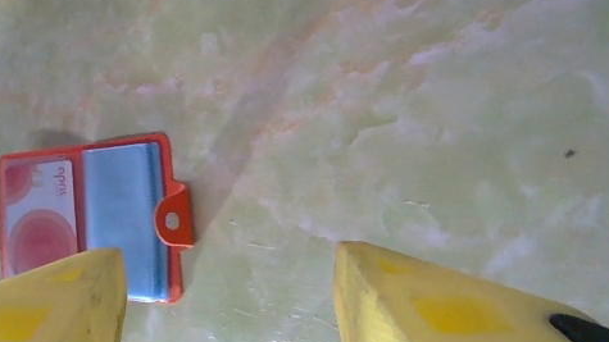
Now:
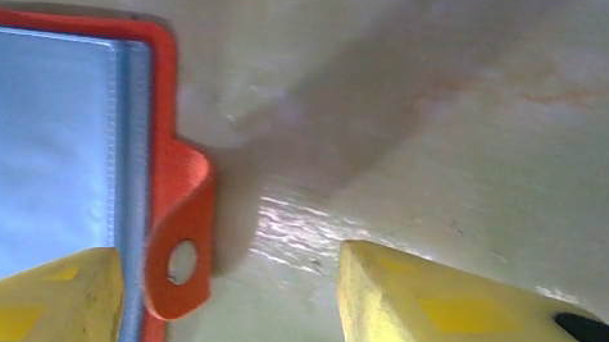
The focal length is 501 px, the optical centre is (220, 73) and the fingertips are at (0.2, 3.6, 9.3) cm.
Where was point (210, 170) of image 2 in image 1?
[185, 187]
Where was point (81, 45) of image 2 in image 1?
[132, 148]
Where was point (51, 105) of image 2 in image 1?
[123, 177]
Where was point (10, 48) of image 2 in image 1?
[105, 156]
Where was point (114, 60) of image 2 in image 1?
[145, 152]
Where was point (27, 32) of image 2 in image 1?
[111, 148]
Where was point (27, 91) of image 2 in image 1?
[113, 173]
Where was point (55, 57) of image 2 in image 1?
[122, 155]
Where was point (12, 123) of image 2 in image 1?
[108, 189]
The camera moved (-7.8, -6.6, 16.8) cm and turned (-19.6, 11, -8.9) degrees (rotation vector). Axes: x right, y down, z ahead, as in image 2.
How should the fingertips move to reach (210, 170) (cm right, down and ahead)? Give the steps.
Same point in image 1: (185, 187)
Lens distortion: small
Without the rotation = (185, 187) rotated by (19.6, -11, 8.9) degrees = (82, 0)
Shift in y = 0 - 170 = -170 px
Pixels from centre = 0 - 73 = -73 px
Depth = (focal length × move down - pixels from centre × move ahead) / shift = (501 × (-6.6) - (-73) × 16.8) / (-170) = (-3306.6 - (-1226.4)) / (-170) = -2080.2 / (-170) = 12.2 cm
Right of the camera = (x - centre x) × depth / focal length = (210 - 220) × 12.2 / 501 = -0.2 cm
Down from the camera = (y - centre y) × depth / focal length = (170 - 73) × 12.2 / 501 = 2.4 cm
From the fingertips = (right, down, depth) - fingertips = (-0.2, 2.4, 12.2) - (0.2, 3.6, 9.3) = (-0.4, -1.2, 2.9) cm
Between the fingers? no
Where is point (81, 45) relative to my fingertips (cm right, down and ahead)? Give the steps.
Same point in image 1: (132, 148)
Lens distortion: small
Without the rotation = (132, 148) rotated by (19.6, -11, 8.9) degrees = (28, -49)
Shift in y = -49 - 45 = -94 px
Pixels from centre = -49 - 73 = -122 px
Depth = (focal length × move down - pixels from centre × move ahead) / shift = (501 × (-6.6) - (-122) × 16.8) / (-94) = (-3306.6 - (-2049.6)) / (-94) = -1257 / (-94) = 13.4 cm
Right of the camera = (x - centre x) × depth / focal length = (81 - 220) × 13.4 / 501 = -3.7 cm
Down from the camera = (y - centre y) × depth / focal length = (45 - 73) × 13.4 / 501 = -0.7 cm
From the fingertips = (right, down, depth) - fingertips = (-3.7, -0.7, 13.4) - (0.2, 3.6, 9.3) = (-3.9, -4.3, 4.1) cm
Between the fingers? no
